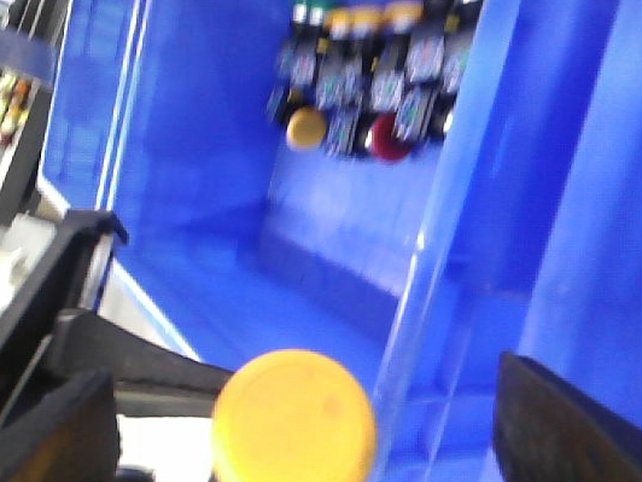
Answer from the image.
From where the picture was taken, point (408, 170) is about 0.459 m away.
The depth of point (167, 193) is 0.572 m.
Along the camera's viewing axis, point (252, 52) is 0.579 m out.
The picture puts point (542, 47) at a depth of 0.198 m.
